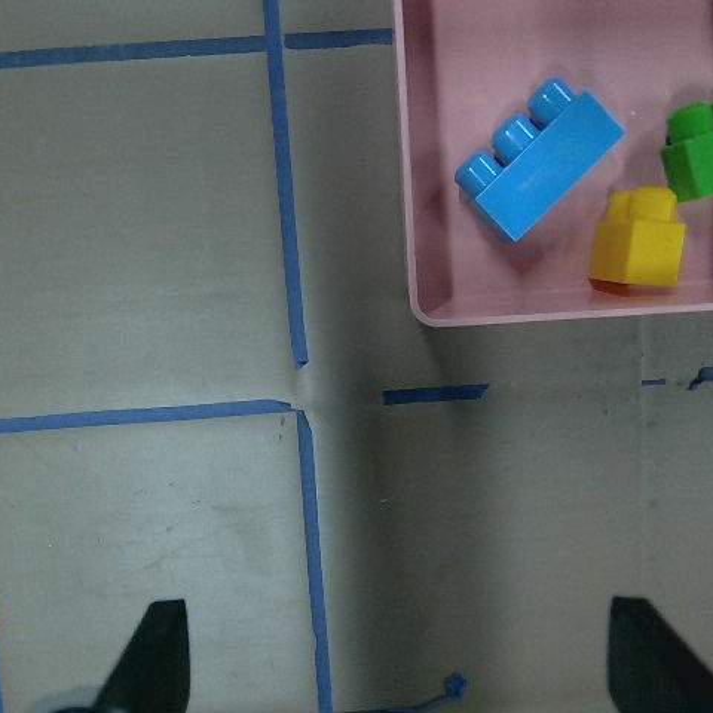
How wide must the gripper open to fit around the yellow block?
2.2 inches
